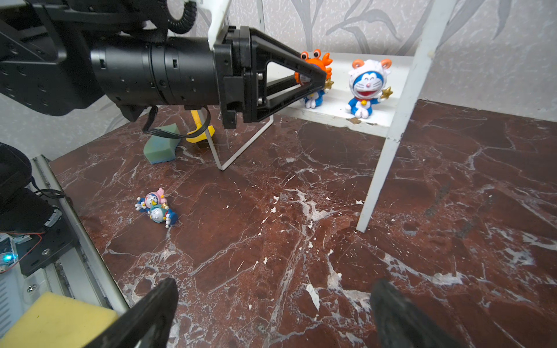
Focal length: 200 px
Sideways distance, fingertips to the green sponge near x=159, y=147 in meters?
Answer: left by 0.249
Is the green sponge near x=159, y=147 still farther away than 0.2m along the line the tool tip is pointing?
Answer: Yes.
